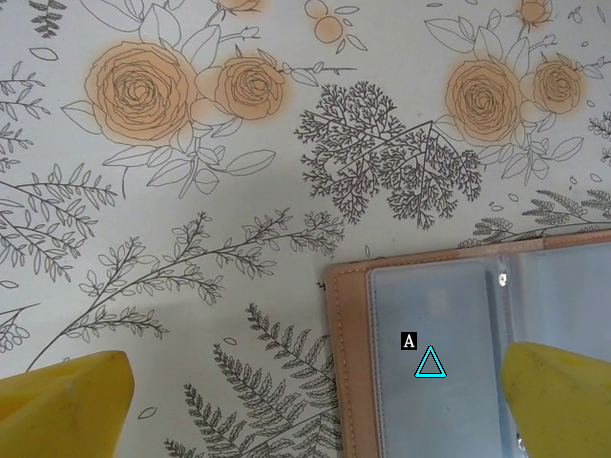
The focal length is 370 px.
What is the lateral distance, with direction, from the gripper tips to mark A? Right by 50 millimetres
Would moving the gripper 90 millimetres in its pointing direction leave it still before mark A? No
